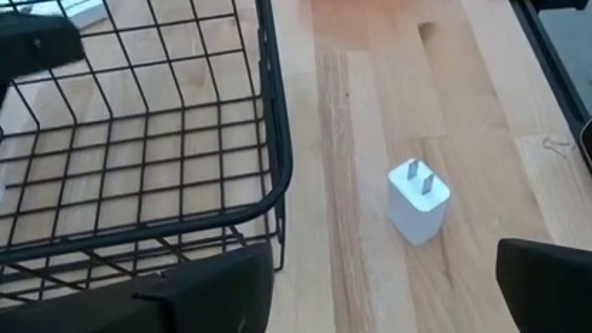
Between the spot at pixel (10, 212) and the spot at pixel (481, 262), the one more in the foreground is the spot at pixel (481, 262).
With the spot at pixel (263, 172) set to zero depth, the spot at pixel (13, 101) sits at 3.0 in.
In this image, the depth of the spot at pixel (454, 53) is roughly 15.0 in.
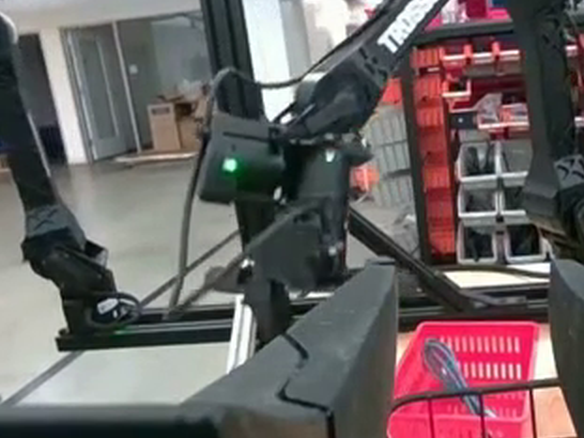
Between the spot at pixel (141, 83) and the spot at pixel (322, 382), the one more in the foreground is the spot at pixel (322, 382).
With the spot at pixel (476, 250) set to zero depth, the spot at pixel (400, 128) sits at 14.1 in.
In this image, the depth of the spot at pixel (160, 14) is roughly 210.3 in.
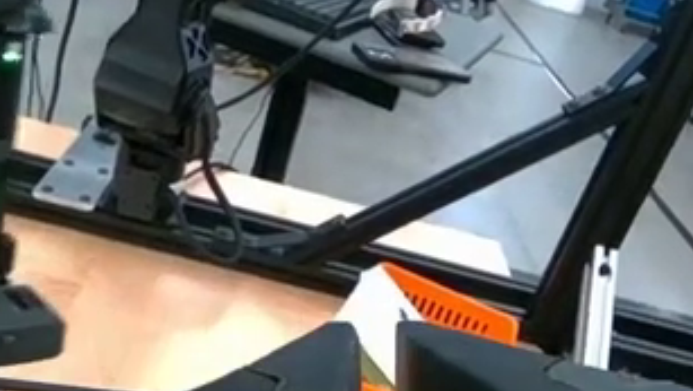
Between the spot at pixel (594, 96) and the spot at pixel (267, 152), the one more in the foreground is the spot at pixel (594, 96).
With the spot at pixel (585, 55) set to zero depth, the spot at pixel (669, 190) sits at -42.5 in.
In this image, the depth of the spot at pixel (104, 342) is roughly 18.7 in.
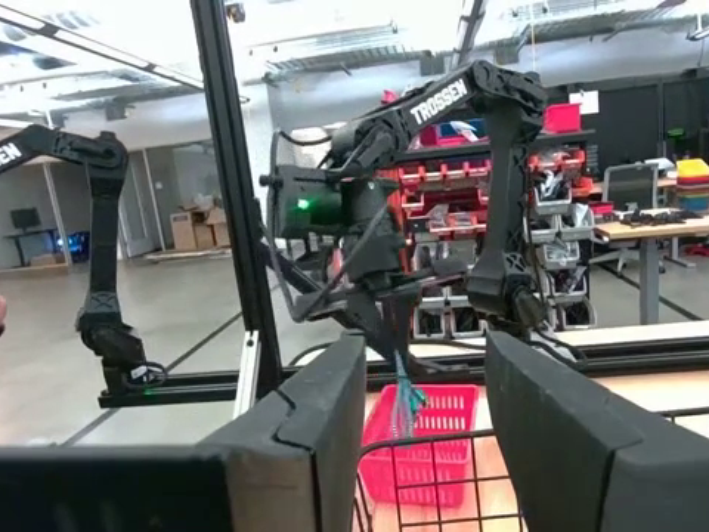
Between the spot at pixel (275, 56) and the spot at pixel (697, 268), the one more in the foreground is the spot at pixel (697, 268).
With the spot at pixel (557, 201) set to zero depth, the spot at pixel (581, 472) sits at -77.9 in.
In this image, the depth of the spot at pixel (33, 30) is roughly 151.8 in.
